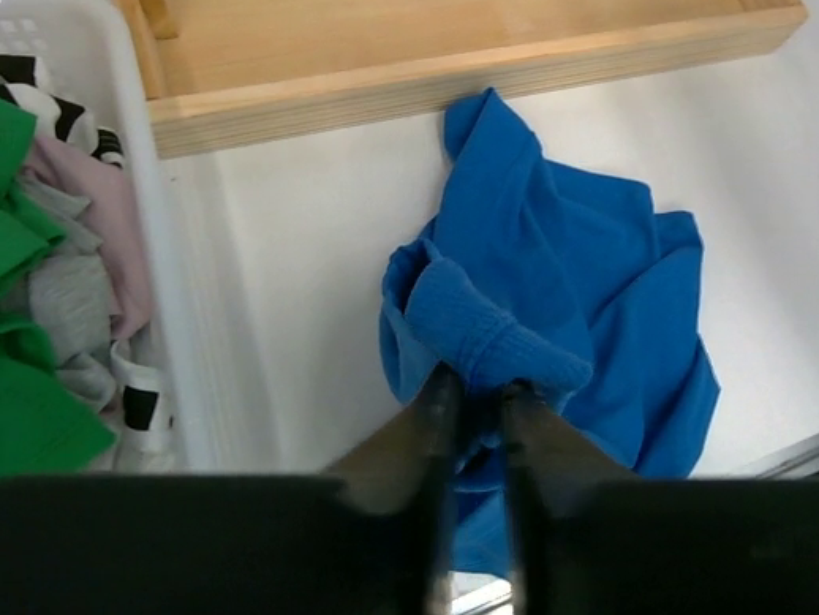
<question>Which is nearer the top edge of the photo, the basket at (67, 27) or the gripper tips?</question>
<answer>the basket at (67, 27)</answer>
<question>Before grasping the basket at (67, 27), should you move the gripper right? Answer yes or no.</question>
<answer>no</answer>
